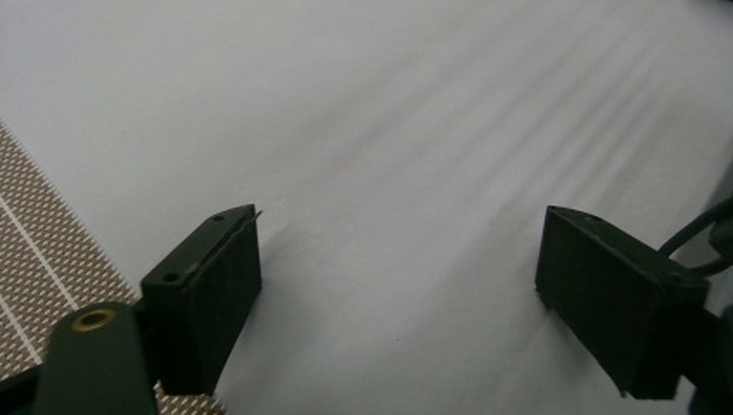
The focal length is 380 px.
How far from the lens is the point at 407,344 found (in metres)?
0.099

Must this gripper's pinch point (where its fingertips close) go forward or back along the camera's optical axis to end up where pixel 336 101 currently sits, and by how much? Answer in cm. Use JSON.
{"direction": "forward", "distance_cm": 2.0}

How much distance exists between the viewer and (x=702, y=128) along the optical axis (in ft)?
0.425

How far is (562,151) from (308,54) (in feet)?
0.322

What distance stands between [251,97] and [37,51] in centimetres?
8.8

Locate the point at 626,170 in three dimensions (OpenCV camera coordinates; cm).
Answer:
(8.5, -1.2, 12.2)

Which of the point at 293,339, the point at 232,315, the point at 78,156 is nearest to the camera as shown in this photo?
the point at 232,315

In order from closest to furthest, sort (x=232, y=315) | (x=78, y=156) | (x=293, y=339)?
(x=232, y=315) → (x=293, y=339) → (x=78, y=156)

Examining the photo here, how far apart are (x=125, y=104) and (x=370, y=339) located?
117 millimetres

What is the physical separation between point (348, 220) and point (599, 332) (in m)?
0.069

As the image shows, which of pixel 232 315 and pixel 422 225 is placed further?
pixel 422 225

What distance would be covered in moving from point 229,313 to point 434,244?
0.060 m

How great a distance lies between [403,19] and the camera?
0.499 ft

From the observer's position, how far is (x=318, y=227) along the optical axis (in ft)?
0.370

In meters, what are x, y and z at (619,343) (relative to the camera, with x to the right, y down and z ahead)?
(0.044, 0.024, 0.065)

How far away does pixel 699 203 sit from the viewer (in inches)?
4.60

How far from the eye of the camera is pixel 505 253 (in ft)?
0.359

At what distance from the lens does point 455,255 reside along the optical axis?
4.30 inches

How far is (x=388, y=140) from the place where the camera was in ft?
0.414

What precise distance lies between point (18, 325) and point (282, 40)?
123mm

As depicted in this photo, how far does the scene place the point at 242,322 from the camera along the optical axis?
0.272 feet

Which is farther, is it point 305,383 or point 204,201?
point 204,201

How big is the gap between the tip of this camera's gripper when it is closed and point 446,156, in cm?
3.1

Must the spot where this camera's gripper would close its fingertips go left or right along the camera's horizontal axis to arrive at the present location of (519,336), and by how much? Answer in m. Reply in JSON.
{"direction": "right", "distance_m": 0.031}

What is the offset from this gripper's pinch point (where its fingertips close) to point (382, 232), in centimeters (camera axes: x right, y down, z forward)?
(-0.5, 0.0, -0.1)

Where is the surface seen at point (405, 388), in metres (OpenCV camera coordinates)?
(0.010, 0.045, 0.094)

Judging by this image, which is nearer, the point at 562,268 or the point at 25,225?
the point at 562,268
